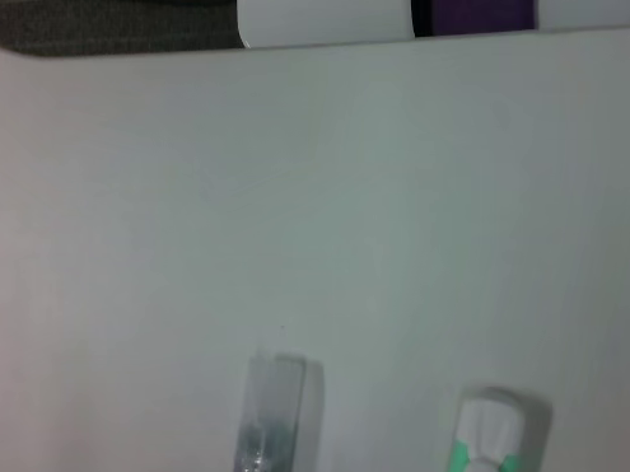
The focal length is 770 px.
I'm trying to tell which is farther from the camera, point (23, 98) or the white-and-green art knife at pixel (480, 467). point (23, 98)
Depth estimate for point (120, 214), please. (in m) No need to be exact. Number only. 0.23
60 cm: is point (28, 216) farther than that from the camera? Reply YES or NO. NO.
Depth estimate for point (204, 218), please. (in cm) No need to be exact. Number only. 22
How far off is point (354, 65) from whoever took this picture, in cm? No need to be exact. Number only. 22
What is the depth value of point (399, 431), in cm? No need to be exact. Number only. 21
